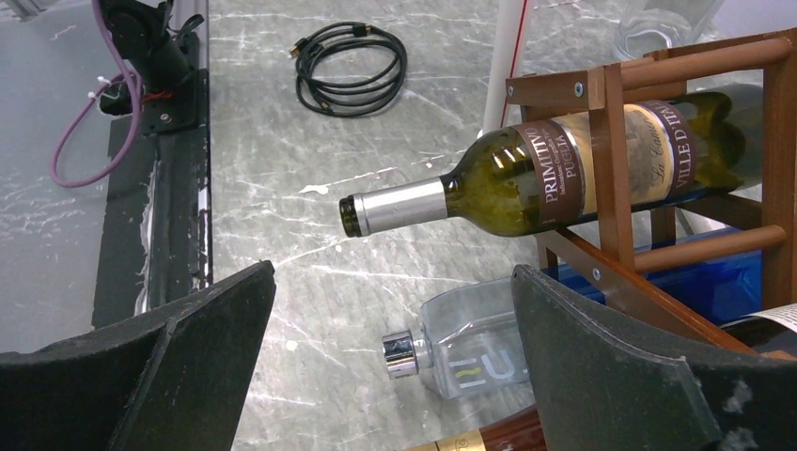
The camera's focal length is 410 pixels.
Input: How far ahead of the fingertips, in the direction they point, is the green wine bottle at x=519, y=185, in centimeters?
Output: 9.6cm
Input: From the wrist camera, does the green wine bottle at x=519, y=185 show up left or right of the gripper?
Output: right
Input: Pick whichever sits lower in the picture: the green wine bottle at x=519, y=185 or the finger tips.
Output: the finger tips
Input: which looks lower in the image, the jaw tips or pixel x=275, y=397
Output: pixel x=275, y=397
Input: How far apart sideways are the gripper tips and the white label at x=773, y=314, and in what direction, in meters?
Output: 0.199m right
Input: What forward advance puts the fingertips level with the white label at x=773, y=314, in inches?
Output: 0.8in
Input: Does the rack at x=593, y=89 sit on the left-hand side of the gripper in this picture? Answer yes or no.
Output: no
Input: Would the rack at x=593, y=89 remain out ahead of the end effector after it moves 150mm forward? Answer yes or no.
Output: no
